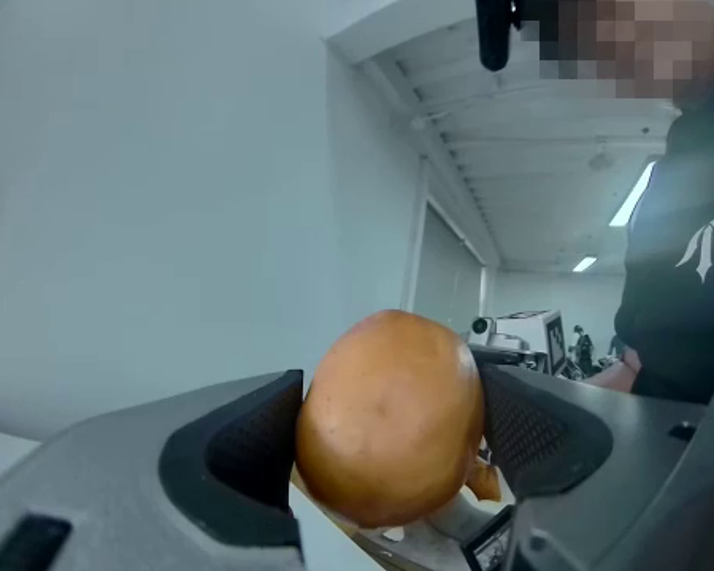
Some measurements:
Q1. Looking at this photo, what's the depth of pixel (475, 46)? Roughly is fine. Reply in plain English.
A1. Relative to the camera, pixel (475, 46) sits at a depth of 88 cm.

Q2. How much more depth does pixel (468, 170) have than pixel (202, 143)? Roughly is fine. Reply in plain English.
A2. The distance from the camera to pixel (468, 170) minus the distance to pixel (202, 143) comes out to 148 cm.

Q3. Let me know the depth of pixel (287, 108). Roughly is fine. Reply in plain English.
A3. From where the picture was taken, pixel (287, 108) is about 85 cm away.

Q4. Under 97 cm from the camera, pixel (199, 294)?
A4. Yes

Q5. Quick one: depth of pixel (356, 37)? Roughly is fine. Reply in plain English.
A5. Pixel (356, 37) has a depth from the camera of 84 cm.

